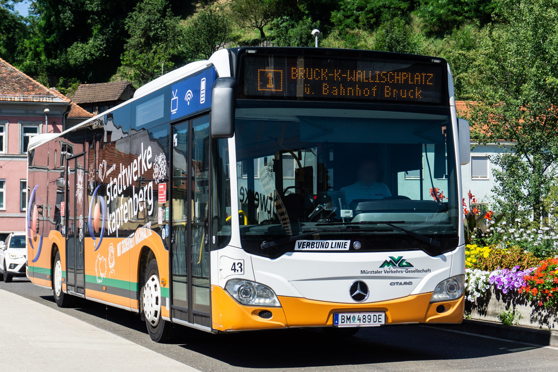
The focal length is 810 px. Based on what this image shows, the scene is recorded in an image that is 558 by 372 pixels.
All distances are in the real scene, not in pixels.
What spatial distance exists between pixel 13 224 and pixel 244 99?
145ft

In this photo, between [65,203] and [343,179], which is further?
[65,203]

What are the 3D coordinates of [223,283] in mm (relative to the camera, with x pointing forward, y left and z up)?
(7766, 533, -944)

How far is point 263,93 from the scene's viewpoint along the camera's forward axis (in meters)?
8.04

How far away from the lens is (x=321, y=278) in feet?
25.7

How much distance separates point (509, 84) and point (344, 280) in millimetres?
27746

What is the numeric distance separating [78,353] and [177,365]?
141cm

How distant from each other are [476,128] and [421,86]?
26842 millimetres

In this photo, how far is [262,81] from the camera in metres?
8.08

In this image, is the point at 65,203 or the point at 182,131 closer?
the point at 182,131

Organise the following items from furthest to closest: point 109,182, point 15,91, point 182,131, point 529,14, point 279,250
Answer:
1. point 15,91
2. point 529,14
3. point 109,182
4. point 182,131
5. point 279,250

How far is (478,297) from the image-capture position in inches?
470

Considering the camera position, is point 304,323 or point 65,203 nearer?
point 304,323

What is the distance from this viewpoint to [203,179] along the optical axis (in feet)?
27.5

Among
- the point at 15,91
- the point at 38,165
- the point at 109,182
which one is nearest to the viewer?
the point at 109,182

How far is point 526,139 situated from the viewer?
3196 centimetres

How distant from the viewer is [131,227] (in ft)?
35.5

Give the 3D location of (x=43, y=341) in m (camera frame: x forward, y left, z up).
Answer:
(9.98, 2.93, -1.93)

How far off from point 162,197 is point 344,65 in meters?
2.75

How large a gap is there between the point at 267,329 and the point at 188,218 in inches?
65.8

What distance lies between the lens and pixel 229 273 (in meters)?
7.73

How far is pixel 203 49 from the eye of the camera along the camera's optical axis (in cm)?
7930

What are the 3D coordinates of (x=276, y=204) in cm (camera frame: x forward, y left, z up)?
(776, 3, -18)
